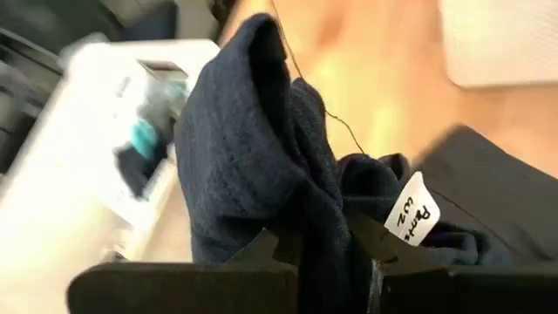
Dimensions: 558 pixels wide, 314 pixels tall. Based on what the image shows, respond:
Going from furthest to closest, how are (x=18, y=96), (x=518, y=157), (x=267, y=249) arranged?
1. (x=18, y=96)
2. (x=518, y=157)
3. (x=267, y=249)

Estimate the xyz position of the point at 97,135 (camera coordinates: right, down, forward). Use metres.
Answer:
(-0.293, -0.038, 0.444)

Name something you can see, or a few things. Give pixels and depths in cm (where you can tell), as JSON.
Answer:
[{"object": "white label", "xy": [413, 214]}, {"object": "dark blue garment", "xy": [323, 240], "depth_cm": 8.1}]

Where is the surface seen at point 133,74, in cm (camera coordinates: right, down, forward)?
(-18.2, -10.5, 34.5)

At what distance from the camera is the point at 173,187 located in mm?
258

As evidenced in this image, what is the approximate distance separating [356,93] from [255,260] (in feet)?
1.356

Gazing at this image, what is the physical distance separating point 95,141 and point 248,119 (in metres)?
0.458

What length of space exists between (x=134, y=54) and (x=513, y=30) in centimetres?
41.4

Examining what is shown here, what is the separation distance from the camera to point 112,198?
0.366 meters

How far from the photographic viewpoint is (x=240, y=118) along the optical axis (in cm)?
8.7

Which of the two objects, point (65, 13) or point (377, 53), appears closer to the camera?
point (377, 53)

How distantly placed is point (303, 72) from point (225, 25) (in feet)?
0.913

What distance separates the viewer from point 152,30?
1481 millimetres

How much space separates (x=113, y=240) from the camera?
472mm

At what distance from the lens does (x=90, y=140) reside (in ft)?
1.437

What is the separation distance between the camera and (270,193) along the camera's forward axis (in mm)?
85

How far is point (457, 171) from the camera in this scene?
1.046 feet

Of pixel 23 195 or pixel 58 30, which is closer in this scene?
pixel 23 195
